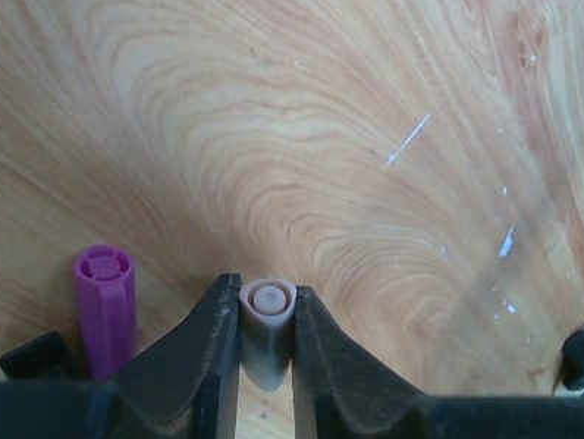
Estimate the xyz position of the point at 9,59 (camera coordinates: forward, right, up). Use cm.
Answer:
(10.0, -5.1, 2.9)

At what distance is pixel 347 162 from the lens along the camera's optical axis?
0.166m

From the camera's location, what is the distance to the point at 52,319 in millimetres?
122

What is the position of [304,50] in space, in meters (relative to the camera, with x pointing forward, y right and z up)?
(0.143, 0.003, 0.042)

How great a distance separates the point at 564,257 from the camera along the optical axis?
11.53 inches

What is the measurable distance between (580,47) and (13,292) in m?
0.225

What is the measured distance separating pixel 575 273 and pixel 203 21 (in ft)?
0.869

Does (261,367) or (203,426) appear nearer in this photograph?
(203,426)

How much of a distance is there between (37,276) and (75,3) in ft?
0.179

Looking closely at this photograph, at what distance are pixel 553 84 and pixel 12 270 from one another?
0.680 ft

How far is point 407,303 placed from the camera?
0.694ft

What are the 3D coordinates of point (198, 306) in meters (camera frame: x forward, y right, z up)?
(0.122, -0.020, -0.019)

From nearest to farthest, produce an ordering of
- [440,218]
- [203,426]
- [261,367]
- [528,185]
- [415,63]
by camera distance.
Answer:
[203,426] < [261,367] < [415,63] < [440,218] < [528,185]

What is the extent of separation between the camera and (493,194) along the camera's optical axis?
0.227 m

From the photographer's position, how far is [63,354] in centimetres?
11.7

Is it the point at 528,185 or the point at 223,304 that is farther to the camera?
the point at 528,185

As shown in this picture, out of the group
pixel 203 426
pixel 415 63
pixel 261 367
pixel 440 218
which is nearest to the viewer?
pixel 203 426

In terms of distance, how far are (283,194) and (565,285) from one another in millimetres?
216

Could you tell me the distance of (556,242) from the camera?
282mm

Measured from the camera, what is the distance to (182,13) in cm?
11.9

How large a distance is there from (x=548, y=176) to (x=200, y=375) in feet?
0.695

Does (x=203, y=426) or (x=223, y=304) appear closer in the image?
(x=203, y=426)

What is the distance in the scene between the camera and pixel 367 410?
2.81 inches
